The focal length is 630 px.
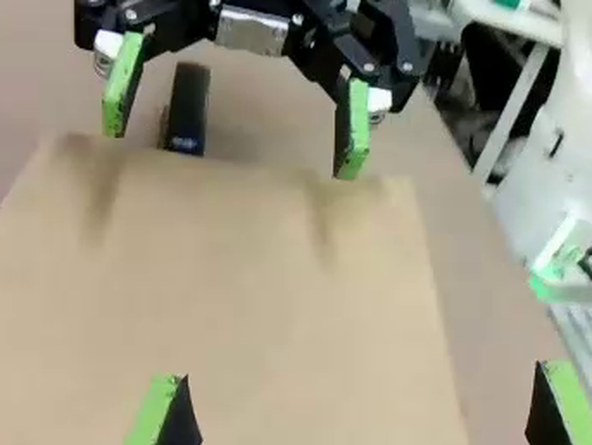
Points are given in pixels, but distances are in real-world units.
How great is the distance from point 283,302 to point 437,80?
1.601 metres

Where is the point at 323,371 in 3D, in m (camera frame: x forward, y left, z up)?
(0.215, -0.009, -0.053)

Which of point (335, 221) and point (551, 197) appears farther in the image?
point (551, 197)

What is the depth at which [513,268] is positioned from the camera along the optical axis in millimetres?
461

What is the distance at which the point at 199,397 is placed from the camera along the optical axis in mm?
192

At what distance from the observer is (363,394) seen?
0.211 m

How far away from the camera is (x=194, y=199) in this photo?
0.905 ft

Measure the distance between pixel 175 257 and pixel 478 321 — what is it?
23.8 centimetres

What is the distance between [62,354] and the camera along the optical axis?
19.0cm

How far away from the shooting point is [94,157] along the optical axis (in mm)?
281

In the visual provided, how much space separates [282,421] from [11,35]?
0.492m

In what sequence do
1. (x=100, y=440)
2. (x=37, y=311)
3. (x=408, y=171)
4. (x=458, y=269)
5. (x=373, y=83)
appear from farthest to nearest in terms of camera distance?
(x=408, y=171), (x=458, y=269), (x=373, y=83), (x=37, y=311), (x=100, y=440)

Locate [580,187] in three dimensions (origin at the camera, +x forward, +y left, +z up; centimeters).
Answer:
(64.4, -31.6, 3.7)

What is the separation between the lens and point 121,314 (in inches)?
8.28

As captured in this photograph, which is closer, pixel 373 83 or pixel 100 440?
pixel 100 440

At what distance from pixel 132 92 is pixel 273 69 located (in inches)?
16.35

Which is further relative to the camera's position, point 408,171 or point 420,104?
point 420,104

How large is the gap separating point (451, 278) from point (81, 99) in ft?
1.042

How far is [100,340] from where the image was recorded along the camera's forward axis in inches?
7.83

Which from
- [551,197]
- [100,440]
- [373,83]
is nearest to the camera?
[100,440]

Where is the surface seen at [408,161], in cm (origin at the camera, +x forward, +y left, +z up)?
(55.2, -10.1, 5.5)

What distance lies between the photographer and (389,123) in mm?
604

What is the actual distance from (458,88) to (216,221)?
189.5cm
